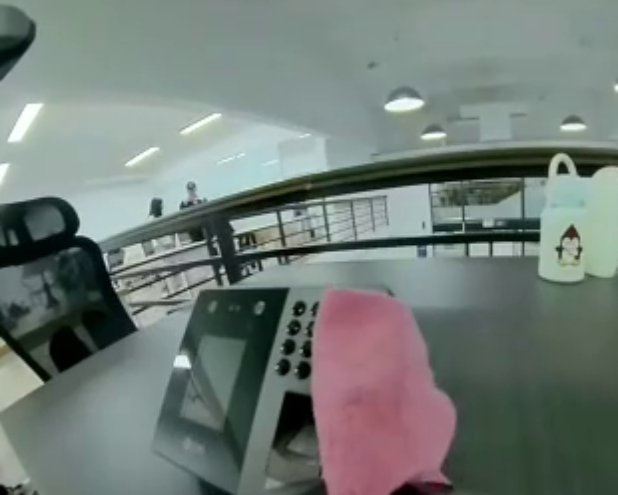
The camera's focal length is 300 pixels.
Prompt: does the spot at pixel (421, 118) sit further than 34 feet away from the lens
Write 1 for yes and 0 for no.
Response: 0

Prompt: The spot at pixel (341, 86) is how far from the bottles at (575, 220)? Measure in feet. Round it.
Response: 18 feet.

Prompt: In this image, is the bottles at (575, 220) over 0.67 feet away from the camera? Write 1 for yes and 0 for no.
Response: 1

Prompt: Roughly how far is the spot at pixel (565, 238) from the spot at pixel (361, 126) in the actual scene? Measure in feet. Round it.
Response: 20 feet.

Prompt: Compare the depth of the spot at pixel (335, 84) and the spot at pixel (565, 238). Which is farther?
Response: The spot at pixel (335, 84).

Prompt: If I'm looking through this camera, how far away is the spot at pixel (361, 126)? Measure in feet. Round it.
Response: 20 feet.

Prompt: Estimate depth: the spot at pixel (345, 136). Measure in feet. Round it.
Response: 18 feet.

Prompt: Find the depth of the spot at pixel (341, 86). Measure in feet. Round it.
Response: 17 feet.

